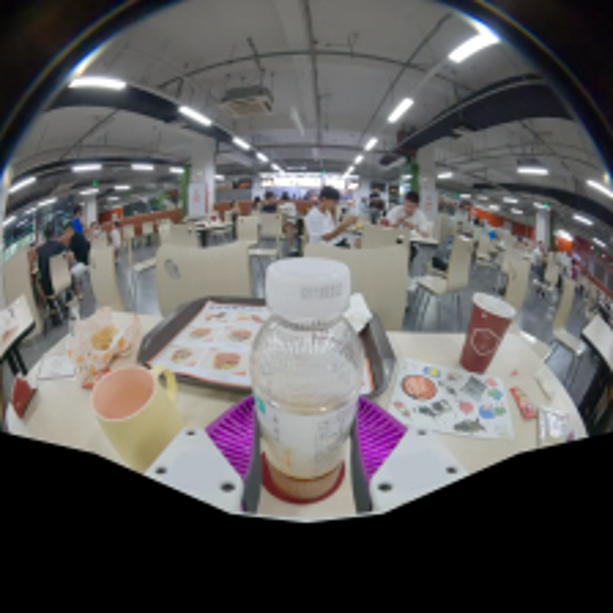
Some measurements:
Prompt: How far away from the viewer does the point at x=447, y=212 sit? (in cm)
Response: 575.7cm

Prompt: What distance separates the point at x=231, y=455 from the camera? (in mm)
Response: 80mm

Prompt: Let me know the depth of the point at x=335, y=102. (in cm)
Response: 367.4cm

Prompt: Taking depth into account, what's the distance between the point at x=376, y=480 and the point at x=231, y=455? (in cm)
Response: 5.8cm

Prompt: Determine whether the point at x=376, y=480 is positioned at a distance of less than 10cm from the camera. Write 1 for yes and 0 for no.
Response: 1

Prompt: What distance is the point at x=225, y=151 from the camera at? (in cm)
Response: 615.4cm

